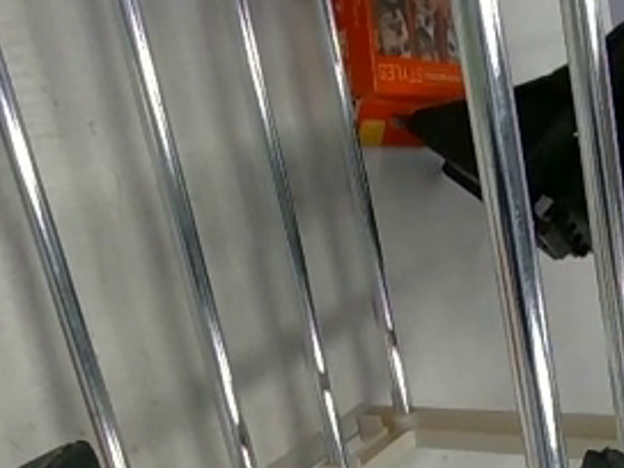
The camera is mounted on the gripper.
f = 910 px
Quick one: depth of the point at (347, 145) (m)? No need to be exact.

0.45

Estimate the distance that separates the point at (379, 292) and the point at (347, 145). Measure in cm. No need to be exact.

7

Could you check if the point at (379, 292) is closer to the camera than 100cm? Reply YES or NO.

YES

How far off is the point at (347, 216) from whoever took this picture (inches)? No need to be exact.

18

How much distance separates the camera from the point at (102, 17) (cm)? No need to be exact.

35

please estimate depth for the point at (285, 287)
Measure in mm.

423

